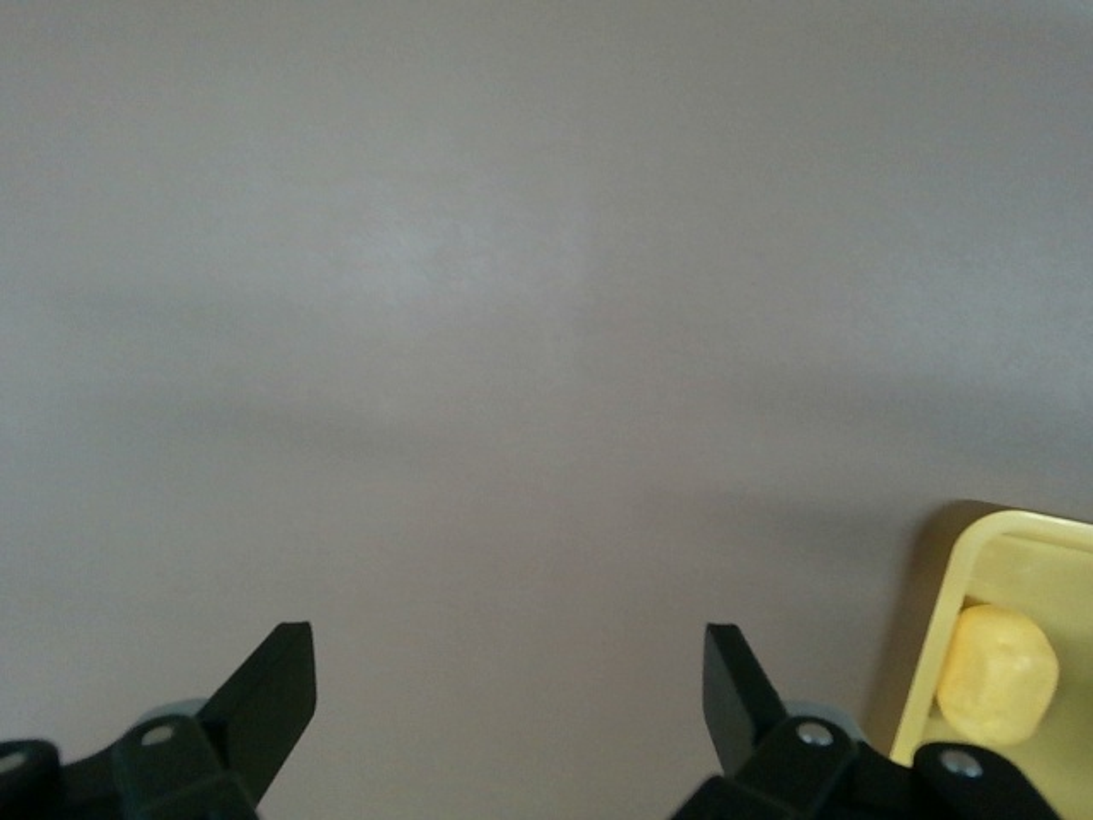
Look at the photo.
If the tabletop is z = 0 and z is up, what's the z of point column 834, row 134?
about 0.0 inches
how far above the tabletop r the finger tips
about 13.1 inches
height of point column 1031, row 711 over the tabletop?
about 1.5 inches
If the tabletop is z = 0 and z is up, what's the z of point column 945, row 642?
about 0.7 inches
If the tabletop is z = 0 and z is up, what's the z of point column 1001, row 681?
about 1.6 inches
